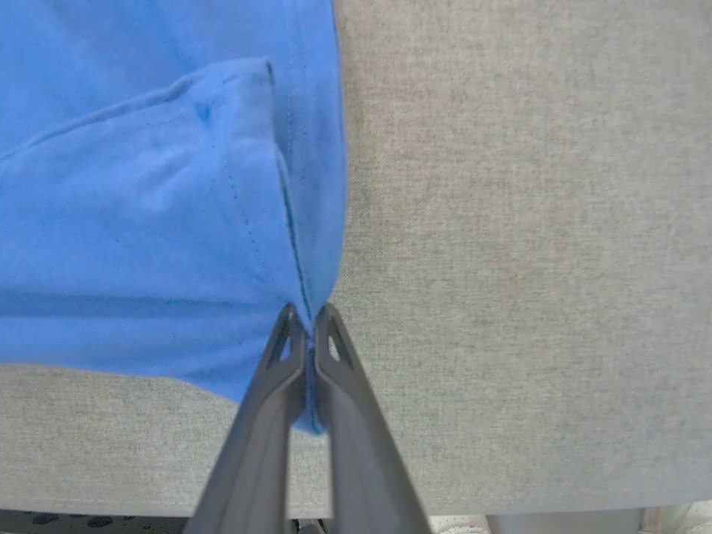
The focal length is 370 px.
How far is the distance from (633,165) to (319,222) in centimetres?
13.0

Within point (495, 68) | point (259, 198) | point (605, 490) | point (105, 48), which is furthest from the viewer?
point (605, 490)

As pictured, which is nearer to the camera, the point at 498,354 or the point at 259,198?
the point at 259,198

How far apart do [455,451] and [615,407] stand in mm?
69

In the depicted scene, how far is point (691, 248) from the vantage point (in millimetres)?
163

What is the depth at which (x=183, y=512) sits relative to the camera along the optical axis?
0.508 ft

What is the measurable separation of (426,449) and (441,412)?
1.8 centimetres

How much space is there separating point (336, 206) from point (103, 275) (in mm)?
90

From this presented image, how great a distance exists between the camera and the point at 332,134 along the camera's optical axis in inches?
5.30

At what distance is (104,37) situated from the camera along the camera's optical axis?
4.91 inches

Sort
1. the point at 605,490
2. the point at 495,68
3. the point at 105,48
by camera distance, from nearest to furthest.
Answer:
the point at 105,48, the point at 495,68, the point at 605,490

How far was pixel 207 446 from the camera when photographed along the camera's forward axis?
14.7cm

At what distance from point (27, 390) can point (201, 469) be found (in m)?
0.079

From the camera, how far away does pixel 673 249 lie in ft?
0.530

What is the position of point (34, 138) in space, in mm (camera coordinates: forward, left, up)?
(122, 122, 49)

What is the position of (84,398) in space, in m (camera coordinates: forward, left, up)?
(0.136, 0.111, -0.054)

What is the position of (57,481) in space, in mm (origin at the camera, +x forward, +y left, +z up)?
(143, 131, -95)

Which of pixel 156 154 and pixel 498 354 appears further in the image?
pixel 498 354

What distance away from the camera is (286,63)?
0.134m

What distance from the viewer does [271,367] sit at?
0.076 m

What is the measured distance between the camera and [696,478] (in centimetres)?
17.7

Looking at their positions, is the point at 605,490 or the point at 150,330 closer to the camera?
the point at 150,330

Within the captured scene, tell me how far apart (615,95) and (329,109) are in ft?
0.386
